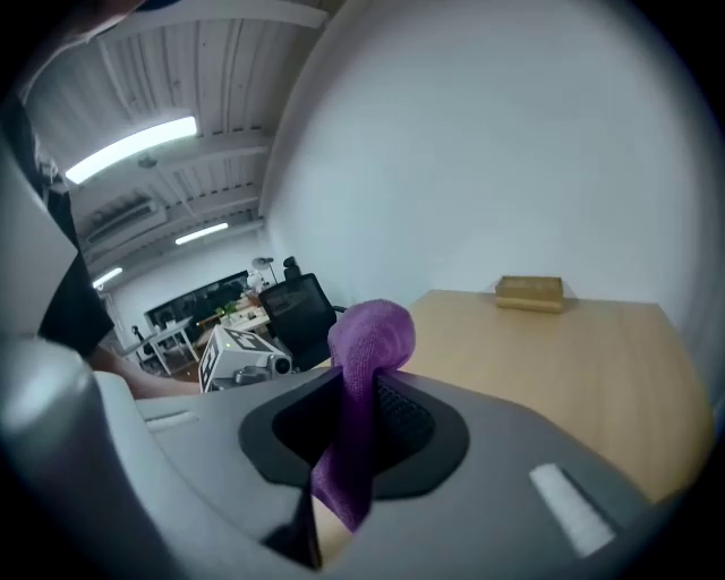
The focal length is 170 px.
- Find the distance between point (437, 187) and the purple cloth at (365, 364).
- Approximately 78.8 cm.
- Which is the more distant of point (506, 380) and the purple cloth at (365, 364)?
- Point (506, 380) is further away.
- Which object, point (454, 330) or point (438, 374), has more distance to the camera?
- Point (454, 330) sits farther back.
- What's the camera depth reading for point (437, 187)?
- 64.3 cm from the camera.
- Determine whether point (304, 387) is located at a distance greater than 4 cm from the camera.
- Yes.
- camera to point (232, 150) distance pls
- I'd estimate 143.6 cm.
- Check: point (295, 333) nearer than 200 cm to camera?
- Yes.
